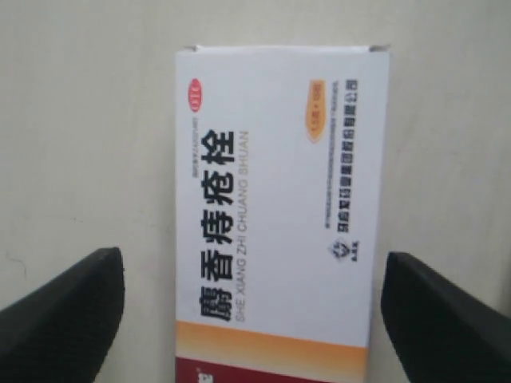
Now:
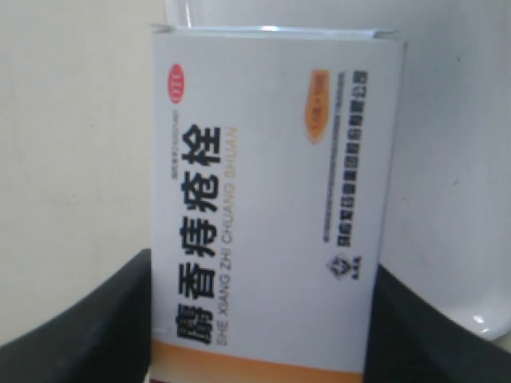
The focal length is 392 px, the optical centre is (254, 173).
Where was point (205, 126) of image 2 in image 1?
moved
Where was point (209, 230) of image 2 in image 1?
moved
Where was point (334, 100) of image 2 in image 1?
moved
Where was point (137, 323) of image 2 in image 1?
on the gripper
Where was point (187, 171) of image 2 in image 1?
moved
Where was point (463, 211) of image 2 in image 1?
out of view
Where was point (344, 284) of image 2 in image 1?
moved
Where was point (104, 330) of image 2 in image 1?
on the gripper
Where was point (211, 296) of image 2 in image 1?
moved
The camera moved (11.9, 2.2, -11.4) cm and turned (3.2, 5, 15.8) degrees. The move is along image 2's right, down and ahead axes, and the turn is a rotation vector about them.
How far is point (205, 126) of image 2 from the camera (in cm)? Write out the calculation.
Match in image 1: it moved, so can't triangulate
Depth: about 9.3 cm
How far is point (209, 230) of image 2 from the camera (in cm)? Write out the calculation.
Match in image 1: it moved, so can't triangulate
Depth: about 9.7 cm
